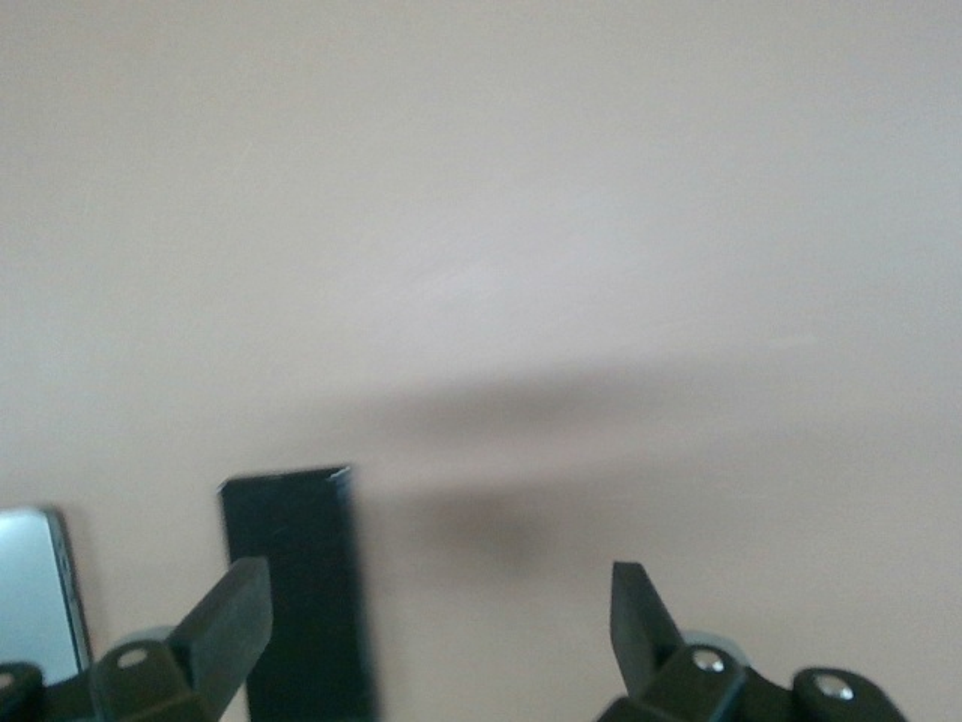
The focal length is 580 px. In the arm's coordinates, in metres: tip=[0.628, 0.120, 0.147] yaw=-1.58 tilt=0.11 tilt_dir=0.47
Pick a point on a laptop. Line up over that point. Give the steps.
Laptop: at (30, 594)
Going straight down, the gripper lands at: (476, 469)
Offset right in the image ≈ -0.243 m
Offset up in the image ≈ -0.067 m
Image right, in the arm's axes = (cos(yaw), sin(yaw)) = (cos(-1.58), sin(-1.58)) = (-0.009, -1.000)
Image up, in the arm's axes = (-sin(yaw), cos(yaw)) = (1.000, -0.009)
Move = offset right * image right + offset up * image up = -0.243 * (-0.009, -1.000) + (-0.067) * (1.000, -0.009) = (-0.065, 0.244) m
New position = tip + move = (0.628, 0.120) + (-0.065, 0.244) = (0.563, 0.364) m
Length of the move = sqrt((-0.065)^2 + 0.244^2) = 0.253 m
Lined up to begin with (within 0.02 m)? 0.253 >= 0.02, so no
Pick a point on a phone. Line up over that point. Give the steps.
Phone: at (302, 594)
Going straight down, the gripper lands at: (476, 469)
Offset right in the image ≈ -0.095 m
Offset up in the image ≈ -0.068 m
Image right, in the arm's axes = (cos(yaw), sin(yaw)) = (cos(-1.58), sin(-1.58)) = (-0.009, -1.000)
Image up, in the arm's axes = (-sin(yaw), cos(yaw)) = (1.000, -0.009)
Move = offset right * image right + offset up * image up = -0.095 * (-0.009, -1.000) + (-0.068) * (1.000, -0.009) = (-0.067, 0.096) m
New position = tip + move = (0.628, 0.120) + (-0.067, 0.096) = (0.561, 0.216) m
Length of the move = sqrt((-0.067)^2 + 0.096^2) = 0.117 m
Lined up to begin with (within 0.02 m)? 0.117 >= 0.02, so no
